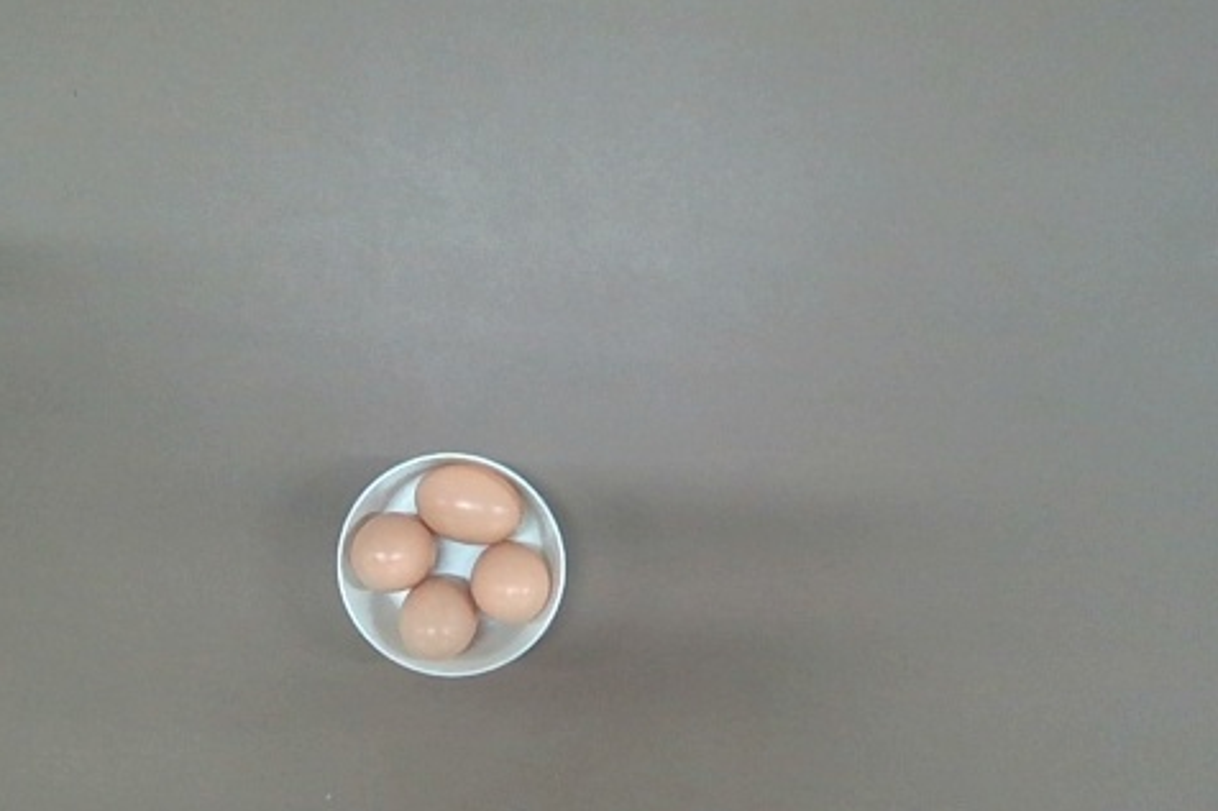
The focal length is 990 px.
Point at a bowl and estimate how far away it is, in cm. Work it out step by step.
Pixel: (377, 612)
Edge pixels: (336, 565), (564, 565)
Apparent size = 564 - 336 = 228 px
Actual size ≈ 12.1 cm
Depth = focal length * actual size / apparent size = 990 * 12.1 / 228 = 52.5 cm
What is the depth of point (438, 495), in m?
0.517
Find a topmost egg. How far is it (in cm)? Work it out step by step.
Pixel: (466, 500)
Edge pixels: (418, 503), (520, 503)
Apparent size = 520 - 418 = 102 px
Actual size ≈ 5.4 cm
Depth = focal length * actual size / apparent size = 990 * 5.4 / 102 = 52.4 cm
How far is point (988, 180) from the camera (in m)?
0.528
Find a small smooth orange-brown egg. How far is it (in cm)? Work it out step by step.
Pixel: (513, 574)
Edge pixels: (472, 583), (551, 583)
Apparent size = 551 - 472 = 79 px
Actual size ≈ 4.2 cm
Depth = focal length * actual size / apparent size = 990 * 4.2 / 79 = 52.6 cm
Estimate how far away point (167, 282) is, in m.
0.544
